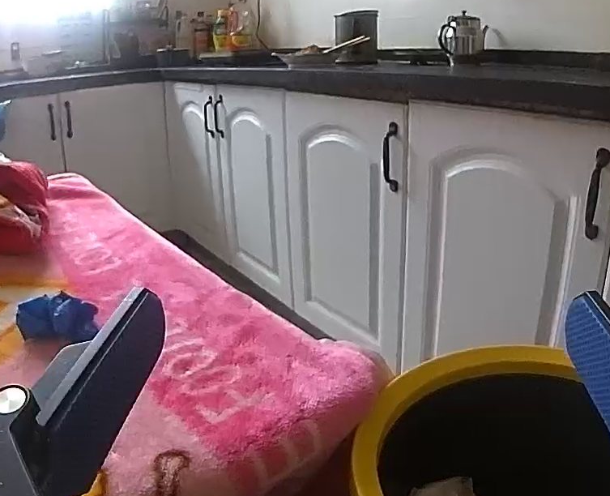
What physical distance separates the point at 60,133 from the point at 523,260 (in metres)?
1.576

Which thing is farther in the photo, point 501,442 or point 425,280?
point 425,280

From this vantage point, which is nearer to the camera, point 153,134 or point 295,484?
point 295,484

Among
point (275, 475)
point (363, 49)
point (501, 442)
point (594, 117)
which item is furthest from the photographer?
point (363, 49)

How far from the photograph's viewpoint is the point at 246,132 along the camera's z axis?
1360 mm

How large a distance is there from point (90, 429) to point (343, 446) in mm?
292

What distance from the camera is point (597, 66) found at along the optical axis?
1.008m

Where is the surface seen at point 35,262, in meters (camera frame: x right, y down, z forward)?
(-0.330, 0.030, 0.546)

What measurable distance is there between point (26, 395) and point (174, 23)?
2430 mm

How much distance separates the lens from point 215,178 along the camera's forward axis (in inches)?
63.35

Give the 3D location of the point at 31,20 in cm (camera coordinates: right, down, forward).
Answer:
(-129.0, -95.7, 185.6)

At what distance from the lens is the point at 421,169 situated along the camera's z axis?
85.9cm

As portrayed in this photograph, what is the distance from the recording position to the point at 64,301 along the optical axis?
40.5 centimetres

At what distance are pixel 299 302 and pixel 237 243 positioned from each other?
1.143ft

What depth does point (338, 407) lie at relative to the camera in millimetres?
343

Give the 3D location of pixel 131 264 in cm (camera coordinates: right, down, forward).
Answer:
(-20.2, 2.5, 55.7)

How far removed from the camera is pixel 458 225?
32.46 inches

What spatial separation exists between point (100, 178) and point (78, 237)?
1.256 m

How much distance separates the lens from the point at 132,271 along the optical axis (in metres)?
0.539

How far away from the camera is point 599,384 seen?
92 millimetres

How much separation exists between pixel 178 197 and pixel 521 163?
148.4 centimetres

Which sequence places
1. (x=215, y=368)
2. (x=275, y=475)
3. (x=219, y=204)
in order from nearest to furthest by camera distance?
(x=275, y=475)
(x=215, y=368)
(x=219, y=204)

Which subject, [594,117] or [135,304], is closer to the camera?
[135,304]
